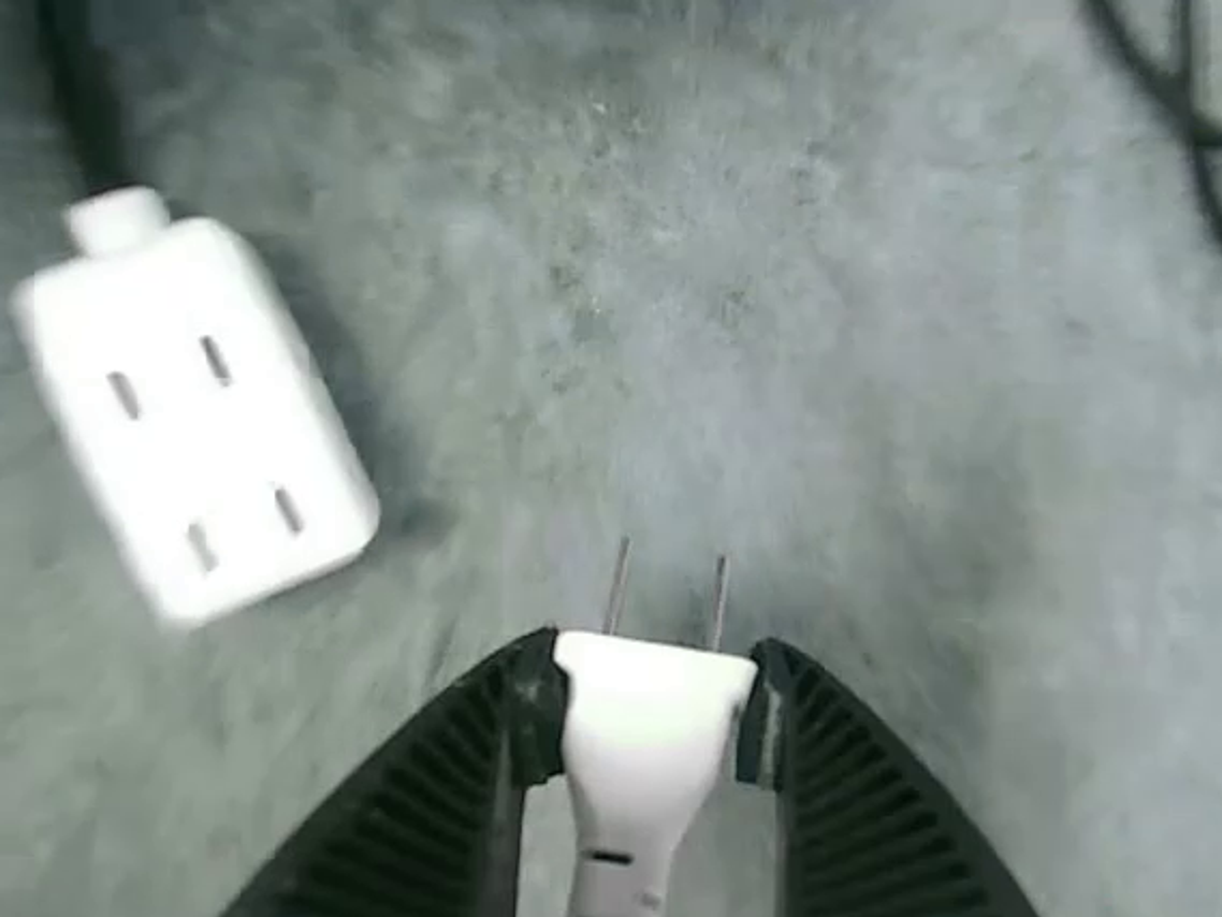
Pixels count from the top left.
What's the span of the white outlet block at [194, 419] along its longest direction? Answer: 0.060m
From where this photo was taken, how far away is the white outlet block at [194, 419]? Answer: 0.138m
